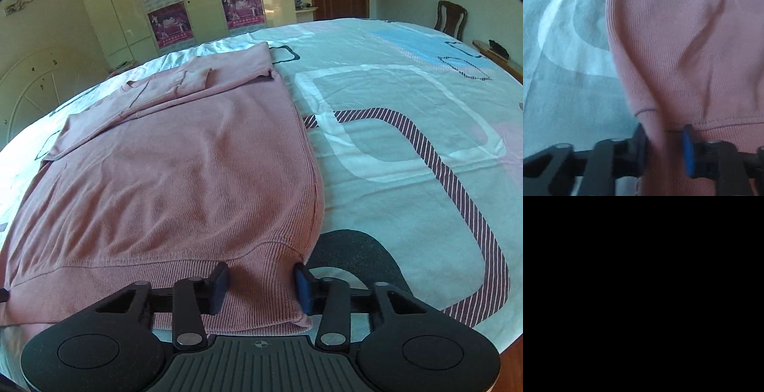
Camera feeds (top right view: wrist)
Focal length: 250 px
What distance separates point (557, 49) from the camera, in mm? 173
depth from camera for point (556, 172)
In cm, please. 8.0
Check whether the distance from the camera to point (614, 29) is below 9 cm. No
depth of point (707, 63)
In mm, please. 195
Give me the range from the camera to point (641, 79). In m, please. 0.164
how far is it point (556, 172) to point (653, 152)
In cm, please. 6.8
